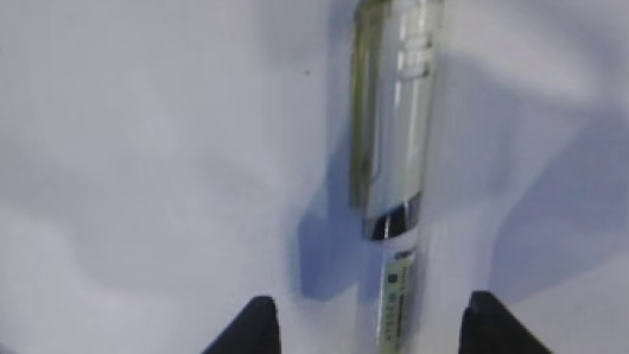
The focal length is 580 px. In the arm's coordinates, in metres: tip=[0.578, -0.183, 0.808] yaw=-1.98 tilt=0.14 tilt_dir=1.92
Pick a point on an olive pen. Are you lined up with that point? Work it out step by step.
Olive pen: pixel (393, 235)
Going straight down, the gripper lands at: (366, 305)
Offset right in the image ≈ 0.005 m
Offset up in the image ≈ 0.016 m
Image right, in the arm's axes = (cos(yaw), sin(yaw)) = (cos(-1.98), sin(-1.98)) = (-0.398, -0.917)
Image up, in the arm's axes = (-sin(yaw), cos(yaw)) = (0.917, -0.398)
Move = offset right * image right + offset up * image up = 0.005 * (-0.398, -0.917) + 0.016 * (0.917, -0.398) = (0.013, -0.011) m
Target = tip + move = (0.578, -0.183) + (0.013, -0.011) = (0.591, -0.194) m
Distance to move = sqrt(0.013^2 + (-0.011)^2) = 0.017 m
Lined up (within 0.02 m)? 0.017 < 0.02, so yes
